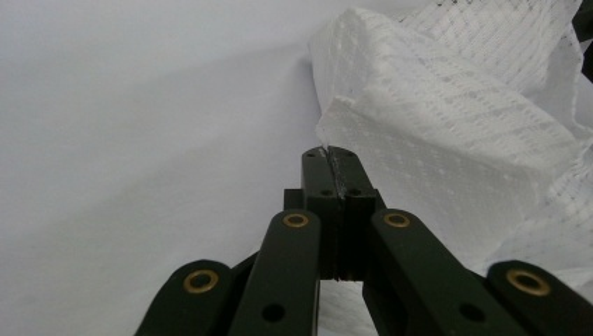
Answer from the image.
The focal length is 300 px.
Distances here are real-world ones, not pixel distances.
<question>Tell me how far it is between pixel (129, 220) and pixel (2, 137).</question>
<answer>2.2in</answer>
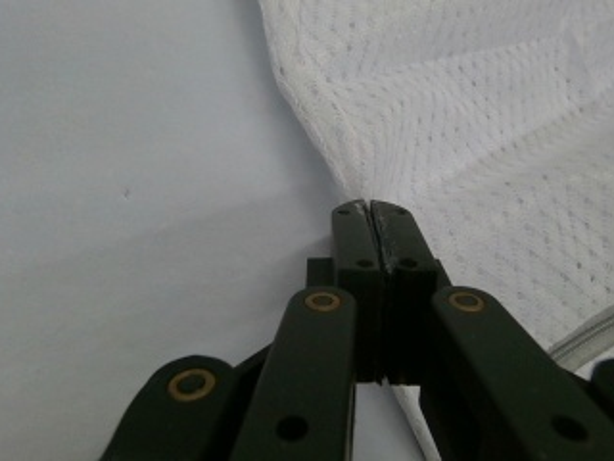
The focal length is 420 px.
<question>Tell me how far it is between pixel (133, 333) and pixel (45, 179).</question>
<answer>1.8in</answer>
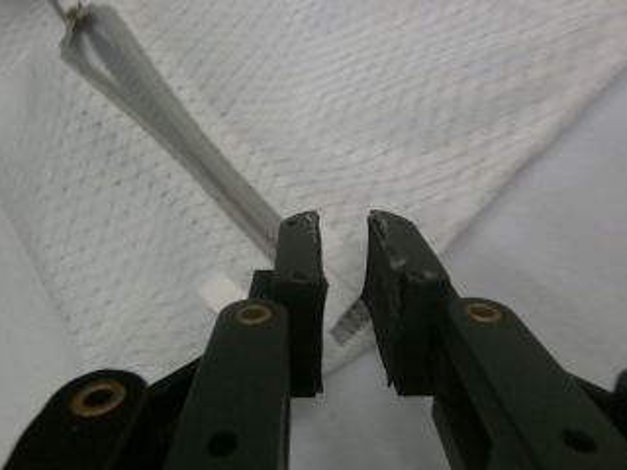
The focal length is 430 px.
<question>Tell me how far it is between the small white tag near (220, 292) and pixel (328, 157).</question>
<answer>2.4in</answer>
